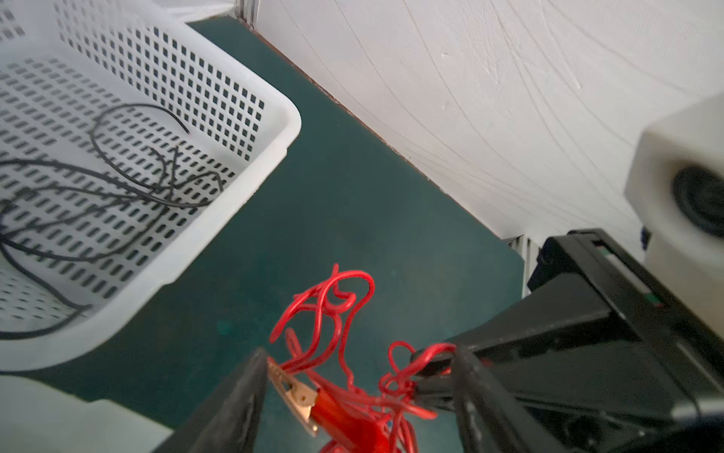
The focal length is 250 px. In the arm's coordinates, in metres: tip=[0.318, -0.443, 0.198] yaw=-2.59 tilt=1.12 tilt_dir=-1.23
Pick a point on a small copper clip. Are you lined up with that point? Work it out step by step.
Small copper clip: at (298, 395)
Spot straight below the gripper: (273, 390)
Error right in the image ≈ -0.015 m, ignoring height (the point only appears right of the landing spot because of the viewpoint)
Error up in the image ≈ -0.009 m
Image right, in the arm's axes = (cos(yaw), sin(yaw)) = (cos(-2.59), sin(-2.59)) = (-0.852, -0.524)
Image up, in the arm's axes = (-sin(yaw), cos(yaw)) = (0.524, -0.852)
Move = error right × image right + error up × image up = -0.015 × (-0.852, -0.524) + (-0.009) × (0.524, -0.852) = (0.008, 0.016) m
New position = tip + move = (0.318, -0.443) + (0.008, 0.016) = (0.326, -0.427) m
Distance to move = √(0.008² + 0.016²) = 0.018 m
Lined up (within 0.02 m)? 0.018 < 0.02, so yes
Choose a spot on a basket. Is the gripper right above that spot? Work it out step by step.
Basket: at (89, 55)
Spot straight below the gripper: (273, 390)
Error right in the image ≈ -0.272 m
Error up in the image ≈ 0.307 m
Image right, in the arm's axes = (cos(yaw), sin(yaw)) = (cos(-2.59), sin(-2.59)) = (-0.852, -0.524)
Image up, in the arm's axes = (-sin(yaw), cos(yaw)) = (0.524, -0.852)
Move = error right × image right + error up × image up = -0.272 × (-0.852, -0.524) + 0.307 × (0.524, -0.852) = (0.393, -0.119) m
New position = tip + move = (0.318, -0.443) + (0.393, -0.119) = (0.711, -0.562) m
Distance to move = √(0.393² + (-0.119)²) = 0.411 m
Lined up (within 0.02 m)? 0.411 ≥ 0.02, so no
